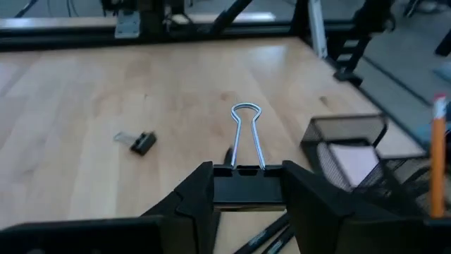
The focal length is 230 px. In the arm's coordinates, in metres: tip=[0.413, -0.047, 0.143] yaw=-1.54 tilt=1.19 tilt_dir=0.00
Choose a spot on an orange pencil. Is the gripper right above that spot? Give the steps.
Orange pencil: pixel (437, 147)
Where the gripper would land: (248, 169)
Gap right in the image ≈ 0.160 m
Gap up in the image ≈ 0.055 m
Image right, in the arm's axes = (cos(yaw), sin(yaw)) = (cos(-1.54), sin(-1.54)) = (0.031, -1.000)
Image up, in the arm's axes = (-sin(yaw), cos(yaw)) = (1.000, 0.031)
Move = gap right * image right + gap up * image up = 0.160 * (0.031, -1.000) + 0.055 * (1.000, 0.031) = (0.060, -0.158) m
Goal = tip + move = (0.413, -0.047) + (0.060, -0.158) = (0.473, -0.205) m
Length of the move = sqrt(0.060^2 + (-0.158)^2) = 0.169 m
Lined up (within 0.02 m)? 0.169 >= 0.02, so no
